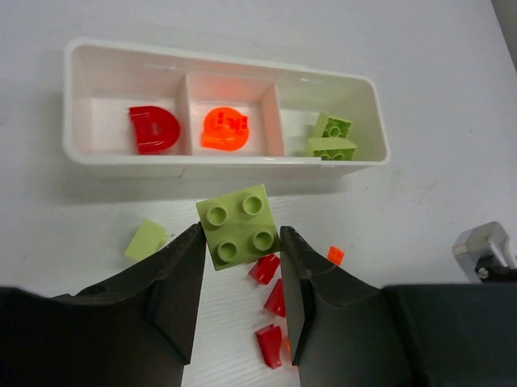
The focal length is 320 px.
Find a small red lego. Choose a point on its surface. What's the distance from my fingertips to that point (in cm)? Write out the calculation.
Where the fingertips would meet: pixel (248, 232), depth ~ 14.9 cm
Small red lego: pixel (270, 334), depth ~ 27.9 cm
Forward = object depth - fingertip depth = 27.9 - 14.9 = 13.0 cm
Right of the fingertips ~ 1.4 cm
Down from the fingertips ~ 10.5 cm
Straight-line distance = sqrt(forward**2 + right**2 + down**2) = sqrt(13.0**2 + 1.4**2 + 10.5**2) = 16.8 cm
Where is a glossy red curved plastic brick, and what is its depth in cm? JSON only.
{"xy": [275, 304], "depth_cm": 28.9}
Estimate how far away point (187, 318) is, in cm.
10.1
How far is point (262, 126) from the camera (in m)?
0.335
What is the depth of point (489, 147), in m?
0.483
